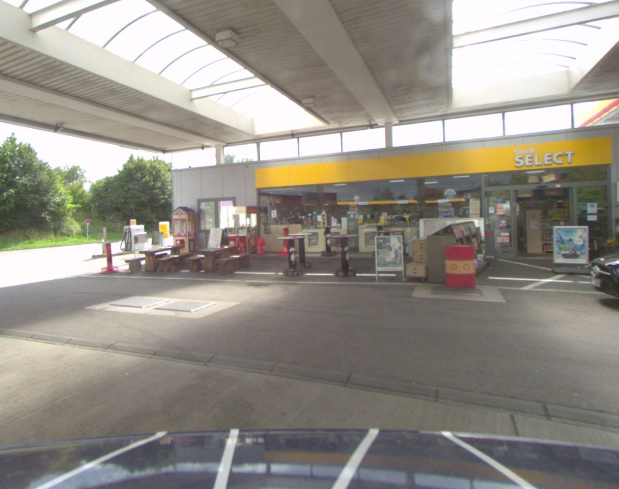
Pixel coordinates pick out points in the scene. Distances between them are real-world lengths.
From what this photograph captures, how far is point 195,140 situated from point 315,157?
4783mm

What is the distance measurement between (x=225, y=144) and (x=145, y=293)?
371 inches

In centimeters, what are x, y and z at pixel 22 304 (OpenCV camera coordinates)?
(-674, 142, 871)

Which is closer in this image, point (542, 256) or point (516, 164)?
point (516, 164)

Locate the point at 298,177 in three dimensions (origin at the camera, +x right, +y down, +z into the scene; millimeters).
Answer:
(-561, -2692, 16542)

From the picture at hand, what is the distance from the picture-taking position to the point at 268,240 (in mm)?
17283

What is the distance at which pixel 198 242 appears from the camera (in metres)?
18.2

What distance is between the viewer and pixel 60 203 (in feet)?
105

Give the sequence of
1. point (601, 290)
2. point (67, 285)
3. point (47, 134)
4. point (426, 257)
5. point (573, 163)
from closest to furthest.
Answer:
point (601, 290), point (426, 257), point (67, 285), point (47, 134), point (573, 163)

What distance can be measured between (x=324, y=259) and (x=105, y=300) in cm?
832

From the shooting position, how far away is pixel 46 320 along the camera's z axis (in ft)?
22.8

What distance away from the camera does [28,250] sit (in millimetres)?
25483

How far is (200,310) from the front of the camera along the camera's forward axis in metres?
7.76

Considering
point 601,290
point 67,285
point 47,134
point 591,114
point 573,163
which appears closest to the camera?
point 601,290

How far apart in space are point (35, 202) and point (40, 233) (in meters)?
3.18

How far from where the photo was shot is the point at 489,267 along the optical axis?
1292 cm

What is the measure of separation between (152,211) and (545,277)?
38132mm

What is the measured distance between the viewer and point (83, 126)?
41.2ft

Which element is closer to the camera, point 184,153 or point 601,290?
point 601,290

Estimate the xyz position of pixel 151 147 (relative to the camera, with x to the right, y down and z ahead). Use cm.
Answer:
(-719, -435, 1745)

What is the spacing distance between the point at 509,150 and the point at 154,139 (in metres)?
12.5

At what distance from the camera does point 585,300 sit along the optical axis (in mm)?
9205

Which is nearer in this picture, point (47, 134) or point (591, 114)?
point (47, 134)
